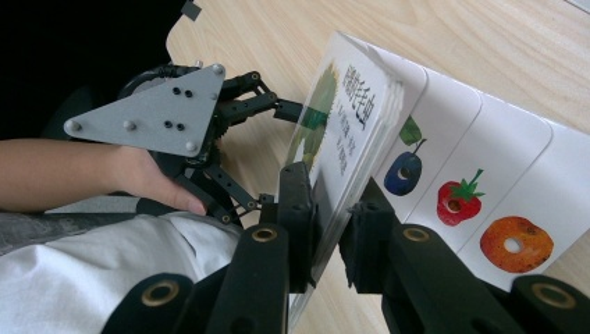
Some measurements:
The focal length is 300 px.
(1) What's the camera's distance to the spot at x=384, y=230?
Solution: It's roughly 7.6 centimetres from the lens.
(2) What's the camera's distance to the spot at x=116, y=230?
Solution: It's roughly 34.9 centimetres from the lens.
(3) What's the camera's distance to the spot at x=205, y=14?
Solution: It's roughly 41.3 centimetres from the lens.
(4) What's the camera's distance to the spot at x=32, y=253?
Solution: It's roughly 28.4 centimetres from the lens.
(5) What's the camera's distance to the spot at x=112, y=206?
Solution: It's roughly 44.4 centimetres from the lens.
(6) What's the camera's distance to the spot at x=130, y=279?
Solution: It's roughly 29.2 centimetres from the lens.
